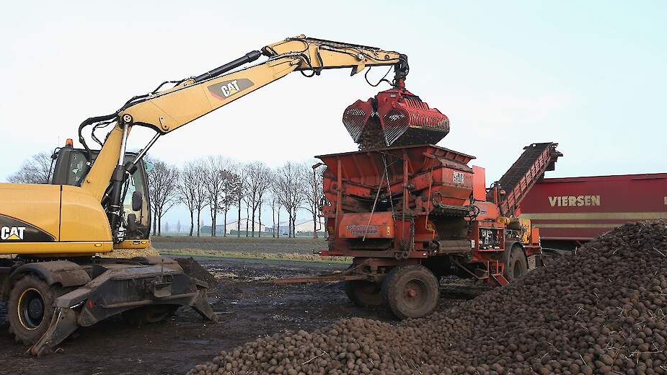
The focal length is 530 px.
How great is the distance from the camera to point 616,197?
48.4 feet

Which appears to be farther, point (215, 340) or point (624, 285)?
point (215, 340)

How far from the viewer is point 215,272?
16.6m

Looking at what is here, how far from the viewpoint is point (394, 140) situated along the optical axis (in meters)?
10.5

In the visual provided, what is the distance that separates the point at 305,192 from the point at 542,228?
39.1m

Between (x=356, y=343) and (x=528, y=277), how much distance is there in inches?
141

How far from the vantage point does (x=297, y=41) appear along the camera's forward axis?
10.6 meters

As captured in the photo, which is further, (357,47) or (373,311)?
(357,47)

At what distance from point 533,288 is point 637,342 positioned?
2620 millimetres

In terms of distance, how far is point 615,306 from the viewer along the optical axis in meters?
5.35

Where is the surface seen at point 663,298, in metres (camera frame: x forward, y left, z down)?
(5.19, -3.24, 1.08)

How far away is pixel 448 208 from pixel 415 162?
38.9 inches

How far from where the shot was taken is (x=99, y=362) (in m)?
6.20

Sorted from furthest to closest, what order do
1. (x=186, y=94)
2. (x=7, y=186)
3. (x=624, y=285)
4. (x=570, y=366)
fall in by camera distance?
(x=186, y=94) → (x=7, y=186) → (x=624, y=285) → (x=570, y=366)

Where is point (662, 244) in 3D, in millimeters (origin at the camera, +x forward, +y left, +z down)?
(6557, -4078, 711)

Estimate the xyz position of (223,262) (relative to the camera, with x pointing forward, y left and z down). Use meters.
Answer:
(21.55, 4.49, 3.06)

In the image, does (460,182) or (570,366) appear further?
(460,182)

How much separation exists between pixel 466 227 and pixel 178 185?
46.8m

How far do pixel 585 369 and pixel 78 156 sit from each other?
7.61 metres

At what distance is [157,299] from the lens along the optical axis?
24.8 feet

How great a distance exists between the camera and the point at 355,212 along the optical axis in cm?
1018

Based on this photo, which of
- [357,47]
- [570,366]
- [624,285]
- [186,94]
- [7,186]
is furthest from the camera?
[357,47]

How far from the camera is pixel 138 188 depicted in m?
8.86
